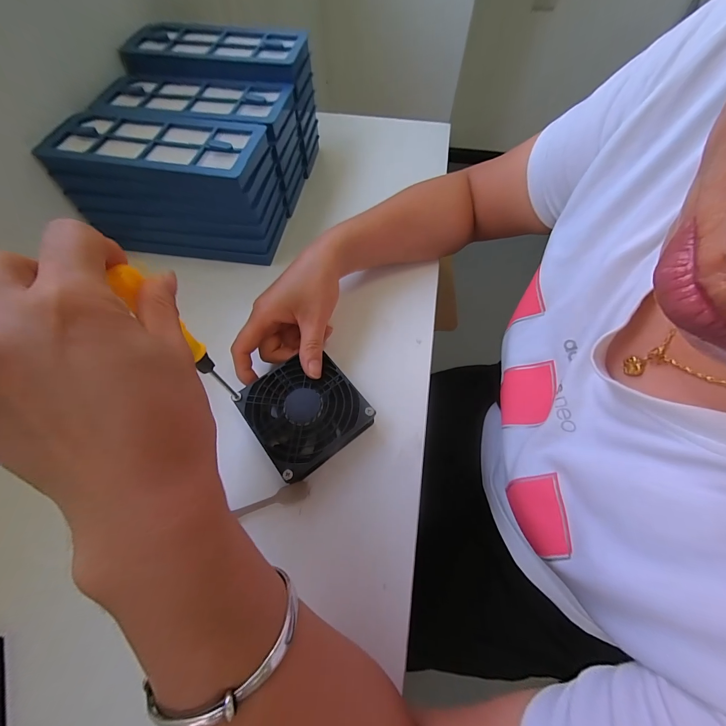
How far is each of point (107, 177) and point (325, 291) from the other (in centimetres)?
24.6

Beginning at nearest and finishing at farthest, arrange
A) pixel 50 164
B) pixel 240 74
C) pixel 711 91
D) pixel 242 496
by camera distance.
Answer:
1. pixel 711 91
2. pixel 242 496
3. pixel 50 164
4. pixel 240 74

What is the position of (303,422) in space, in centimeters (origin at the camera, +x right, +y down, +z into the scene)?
(-5.1, 5.1, 26.8)

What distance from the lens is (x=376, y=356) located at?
33.2cm

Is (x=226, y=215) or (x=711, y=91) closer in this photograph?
(x=711, y=91)

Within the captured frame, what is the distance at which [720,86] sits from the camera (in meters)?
0.17

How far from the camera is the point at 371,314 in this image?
348 mm

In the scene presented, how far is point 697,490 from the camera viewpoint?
143mm

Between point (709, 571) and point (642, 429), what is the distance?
0.07m

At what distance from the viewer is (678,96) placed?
18.0 centimetres

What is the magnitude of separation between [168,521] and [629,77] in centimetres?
36.7

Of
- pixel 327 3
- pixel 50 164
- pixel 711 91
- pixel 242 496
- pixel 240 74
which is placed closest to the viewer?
pixel 711 91

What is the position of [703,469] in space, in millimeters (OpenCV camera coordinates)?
(159, 49, 145)

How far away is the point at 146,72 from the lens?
370mm

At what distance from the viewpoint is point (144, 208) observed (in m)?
0.33

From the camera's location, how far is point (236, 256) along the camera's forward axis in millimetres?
376

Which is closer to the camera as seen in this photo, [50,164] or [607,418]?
[607,418]

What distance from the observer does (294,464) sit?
25.0cm

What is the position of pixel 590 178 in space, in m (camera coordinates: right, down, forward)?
(0.167, -0.135, 0.227)

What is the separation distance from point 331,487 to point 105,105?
461 mm

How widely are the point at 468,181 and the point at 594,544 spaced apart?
0.35 m

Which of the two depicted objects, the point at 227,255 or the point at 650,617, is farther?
the point at 227,255

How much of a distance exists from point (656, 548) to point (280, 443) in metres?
0.23
